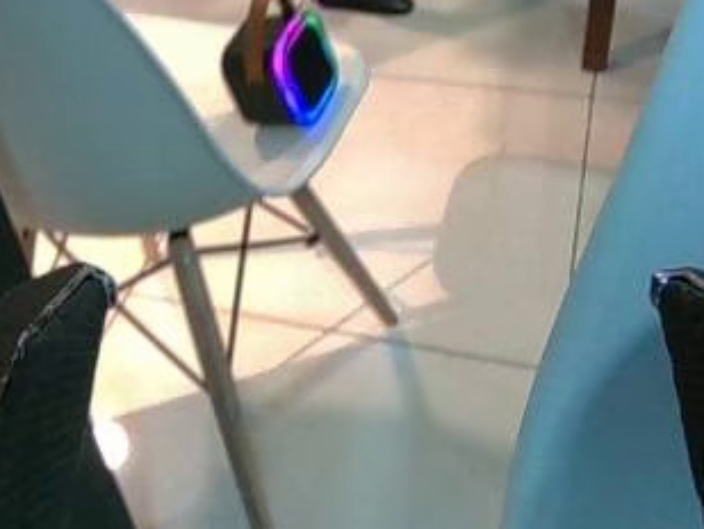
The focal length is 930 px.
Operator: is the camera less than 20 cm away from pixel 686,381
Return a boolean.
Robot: True
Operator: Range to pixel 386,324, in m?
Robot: That's 1.173 m.
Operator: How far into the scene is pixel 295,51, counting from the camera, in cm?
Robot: Its depth is about 81.0 cm.
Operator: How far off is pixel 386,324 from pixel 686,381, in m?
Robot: About 1.069 m apart.
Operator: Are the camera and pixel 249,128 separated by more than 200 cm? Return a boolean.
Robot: False
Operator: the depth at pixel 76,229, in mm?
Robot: Close to 705 mm.
